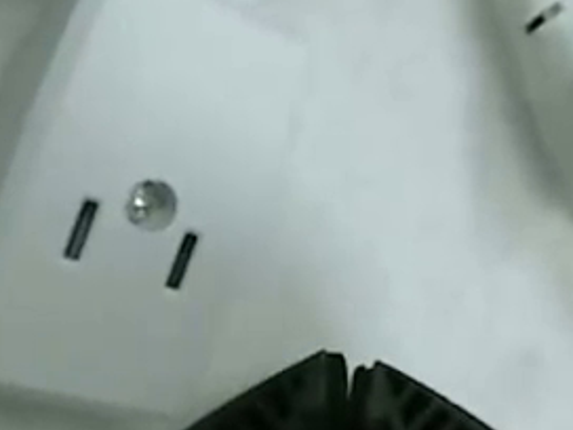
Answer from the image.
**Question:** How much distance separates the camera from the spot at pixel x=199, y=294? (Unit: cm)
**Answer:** 11 cm.

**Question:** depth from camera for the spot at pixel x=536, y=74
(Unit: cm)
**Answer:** 12 cm.

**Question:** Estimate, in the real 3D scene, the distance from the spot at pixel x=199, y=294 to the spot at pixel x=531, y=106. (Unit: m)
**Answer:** 0.05 m.

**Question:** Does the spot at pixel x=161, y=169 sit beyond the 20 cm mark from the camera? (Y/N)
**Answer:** N.

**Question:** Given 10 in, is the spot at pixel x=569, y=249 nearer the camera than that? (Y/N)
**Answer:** Y.

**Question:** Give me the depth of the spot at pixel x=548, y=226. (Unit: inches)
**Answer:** 5 in.

